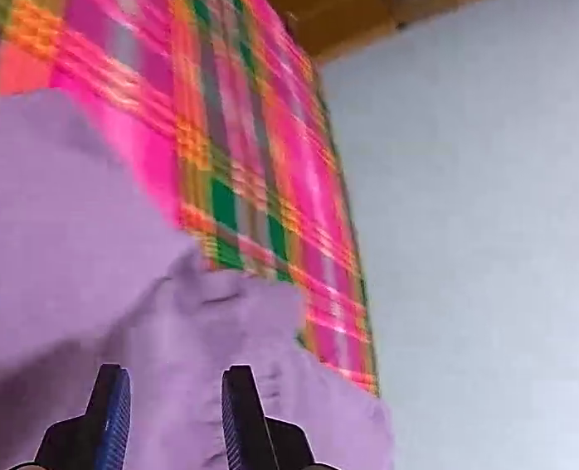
[request] Estimate how far from the lens the spot at pixel x=277, y=2 is.
[reply] 1.231 metres
[request] What's the spatial distance between the spot at pixel x=430, y=33 and the spot at pixel x=277, y=2?
[reply] 0.420 metres
[request] Would you say the spot at pixel x=430, y=33 or the spot at pixel x=123, y=11 is farther from the camera?
[reply] the spot at pixel x=430, y=33
[request] If you measured straight from the spot at pixel x=256, y=126 to the spot at pixel x=362, y=453 with a ruler, what would you get?
[reply] 0.294 metres
[request] The spot at pixel x=128, y=35 and the spot at pixel x=362, y=453: which one is nearer to the camera?
[reply] the spot at pixel x=128, y=35
[request] Which is at less depth: the spot at pixel x=390, y=317 or the spot at pixel x=256, y=126?
[reply] the spot at pixel x=256, y=126
